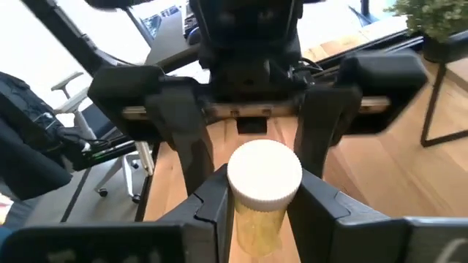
Where along the depth axis is the yellow medicine bottle, counting from the camera?
Options: 56 mm | 38 mm | 84 mm | 25 mm
-> 84 mm
What width must the gripper clear to close on the yellow medicine bottle?
-> 21 mm
